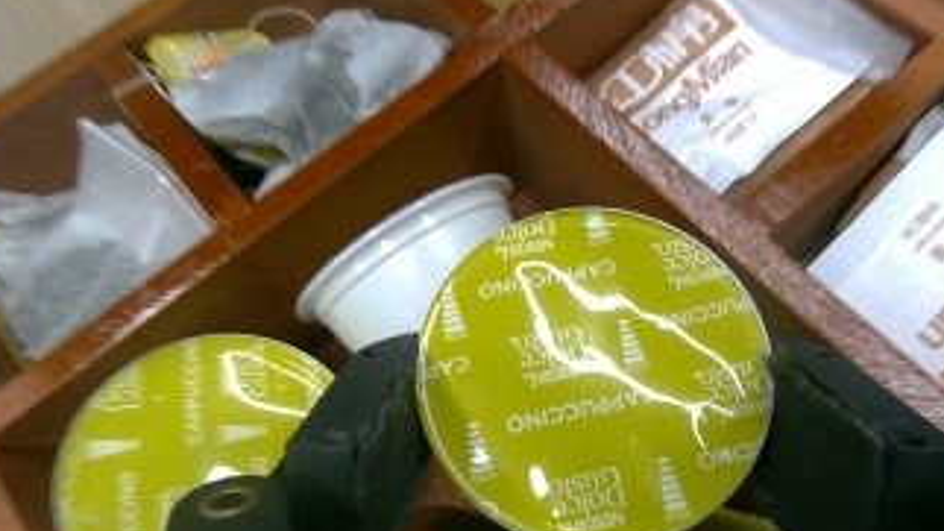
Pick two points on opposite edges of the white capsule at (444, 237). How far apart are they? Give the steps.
Physical span ≈ 4.7 cm
Edges: (329, 330), (512, 183)
Span in the image = √((512 - 329)² + (330 - 183)²) = 235 px
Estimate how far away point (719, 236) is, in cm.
11.0
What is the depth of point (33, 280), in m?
0.139
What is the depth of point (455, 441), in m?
0.078
